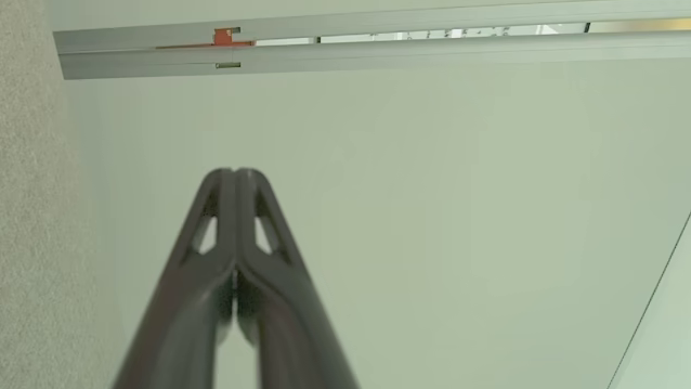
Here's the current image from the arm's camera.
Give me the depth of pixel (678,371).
136.6 cm
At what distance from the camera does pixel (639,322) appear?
123.1 cm
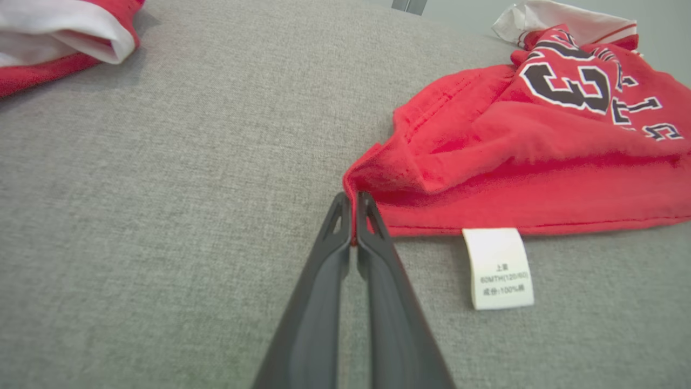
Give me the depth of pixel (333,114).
15.7 cm
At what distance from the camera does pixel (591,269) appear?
13.0 cm
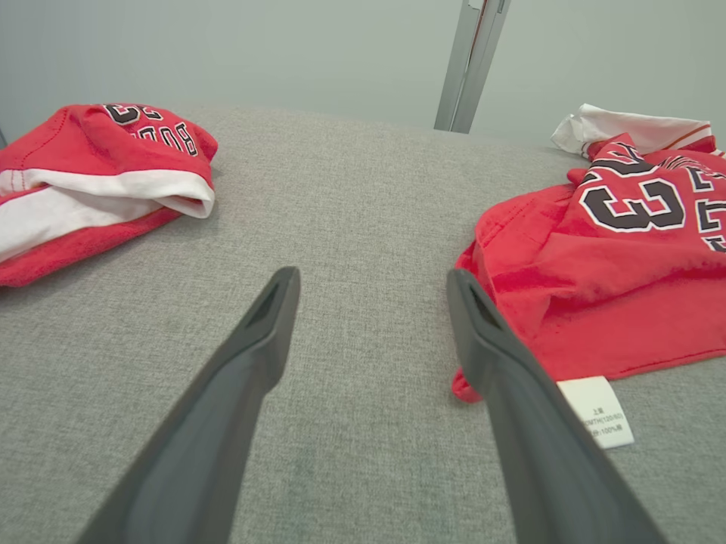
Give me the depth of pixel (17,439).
14.3 cm
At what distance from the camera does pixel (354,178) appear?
30.0 cm
